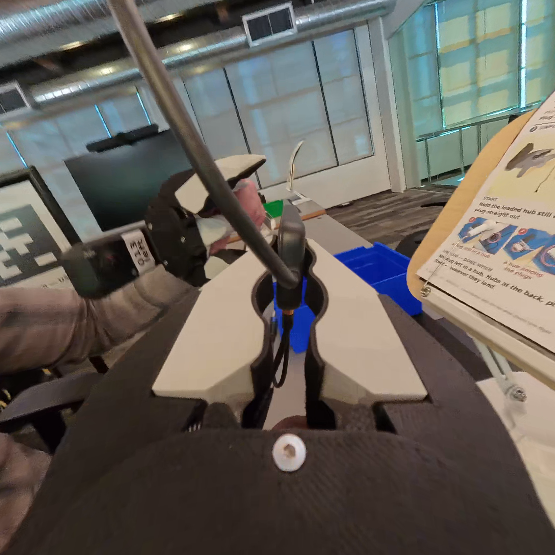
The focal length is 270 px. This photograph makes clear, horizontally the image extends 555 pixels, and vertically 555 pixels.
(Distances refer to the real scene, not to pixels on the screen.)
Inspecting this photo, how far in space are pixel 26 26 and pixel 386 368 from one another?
3.894 meters

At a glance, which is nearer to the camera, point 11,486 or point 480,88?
point 11,486

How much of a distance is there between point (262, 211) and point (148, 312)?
0.787 feet

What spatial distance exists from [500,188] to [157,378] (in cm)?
34.8

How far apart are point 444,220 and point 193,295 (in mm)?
335

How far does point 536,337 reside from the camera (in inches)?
7.09

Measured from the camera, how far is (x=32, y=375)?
1.784m

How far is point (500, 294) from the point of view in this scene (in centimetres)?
22.2

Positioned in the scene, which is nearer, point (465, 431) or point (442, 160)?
point (465, 431)

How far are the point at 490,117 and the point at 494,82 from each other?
0.729 meters

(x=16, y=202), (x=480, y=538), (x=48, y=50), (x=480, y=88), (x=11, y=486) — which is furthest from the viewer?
(x=480, y=88)

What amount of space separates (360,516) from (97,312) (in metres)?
0.492

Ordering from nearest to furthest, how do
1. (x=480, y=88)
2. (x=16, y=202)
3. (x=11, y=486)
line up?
(x=11, y=486) < (x=16, y=202) < (x=480, y=88)

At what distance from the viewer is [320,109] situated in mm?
4684

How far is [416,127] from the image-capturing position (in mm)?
4582

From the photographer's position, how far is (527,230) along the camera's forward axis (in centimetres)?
22.9

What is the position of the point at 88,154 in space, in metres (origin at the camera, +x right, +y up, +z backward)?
(-2.314, 1.533, -3.385)

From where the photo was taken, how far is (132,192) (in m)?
3.583

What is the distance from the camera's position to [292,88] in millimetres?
4541

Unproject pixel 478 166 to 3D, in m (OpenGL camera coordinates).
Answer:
(0.239, 0.134, -0.307)

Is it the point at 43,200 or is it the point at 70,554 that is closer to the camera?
the point at 70,554

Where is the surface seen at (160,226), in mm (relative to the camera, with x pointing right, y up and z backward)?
(-113, 52, -268)

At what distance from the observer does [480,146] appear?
14.222 feet
